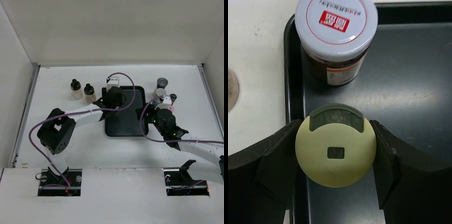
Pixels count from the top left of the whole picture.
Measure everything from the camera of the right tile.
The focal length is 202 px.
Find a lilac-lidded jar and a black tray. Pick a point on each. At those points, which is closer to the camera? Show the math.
Lilac-lidded jar: at (335, 19), depth ≈ 14.7 cm
Black tray: at (428, 105), depth ≈ 24.0 cm
Compare the depths: 14.7 < 24.0
Closer to the camera: lilac-lidded jar
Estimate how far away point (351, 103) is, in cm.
23.6
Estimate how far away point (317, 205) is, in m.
0.218
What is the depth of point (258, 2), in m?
0.247
